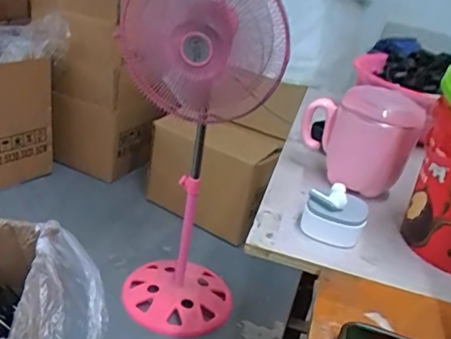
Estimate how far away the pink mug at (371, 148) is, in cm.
51.8
